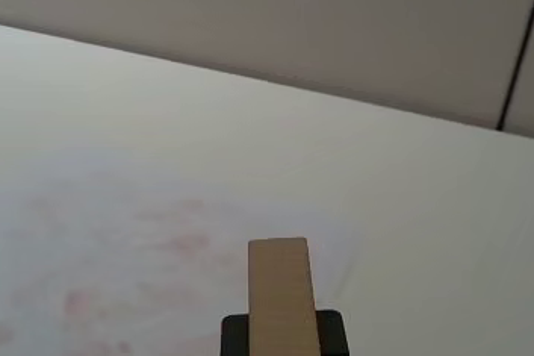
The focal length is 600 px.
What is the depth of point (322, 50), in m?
0.46
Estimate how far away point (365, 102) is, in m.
0.47
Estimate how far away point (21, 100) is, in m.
0.43
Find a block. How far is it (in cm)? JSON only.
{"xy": [283, 321], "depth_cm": 16.2}
